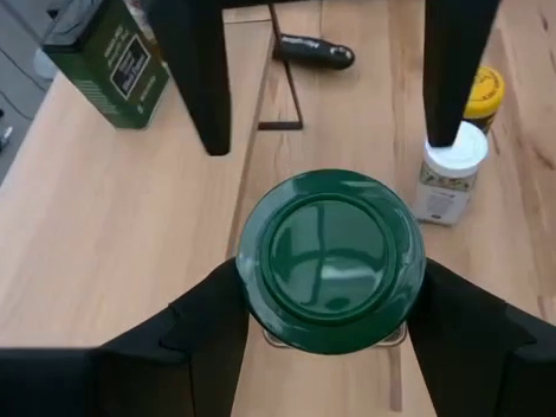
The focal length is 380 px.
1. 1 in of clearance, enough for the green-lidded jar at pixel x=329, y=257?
No
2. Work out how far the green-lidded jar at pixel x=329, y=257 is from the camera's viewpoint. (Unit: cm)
8.7 cm
